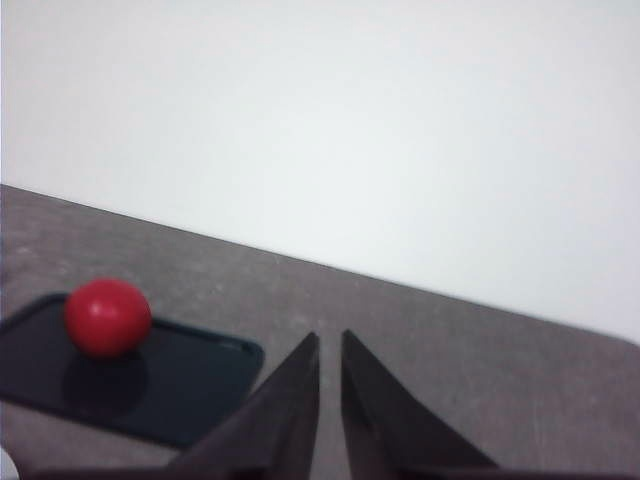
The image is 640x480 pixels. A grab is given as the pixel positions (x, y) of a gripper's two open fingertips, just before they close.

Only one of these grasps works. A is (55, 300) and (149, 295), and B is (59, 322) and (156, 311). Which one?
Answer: B

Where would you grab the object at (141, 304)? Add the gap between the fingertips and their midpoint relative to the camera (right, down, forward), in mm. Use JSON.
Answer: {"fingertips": [[56, 321], [157, 310]], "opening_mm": 90, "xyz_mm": [-214, 76, 446]}

